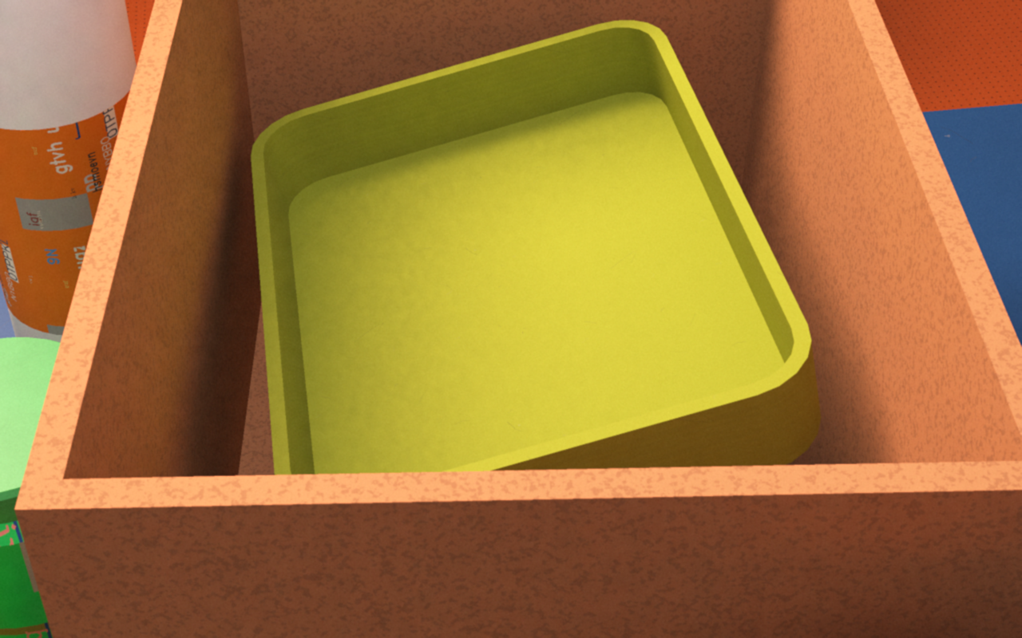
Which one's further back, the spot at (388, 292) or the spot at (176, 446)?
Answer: the spot at (388, 292)
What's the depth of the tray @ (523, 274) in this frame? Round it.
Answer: approx. 62 centimetres
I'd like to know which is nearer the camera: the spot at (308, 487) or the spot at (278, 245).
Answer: the spot at (308, 487)
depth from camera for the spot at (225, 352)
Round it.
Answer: approx. 65 centimetres
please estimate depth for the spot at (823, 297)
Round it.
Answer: approx. 61 centimetres
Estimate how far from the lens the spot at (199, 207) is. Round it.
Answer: approx. 59 centimetres
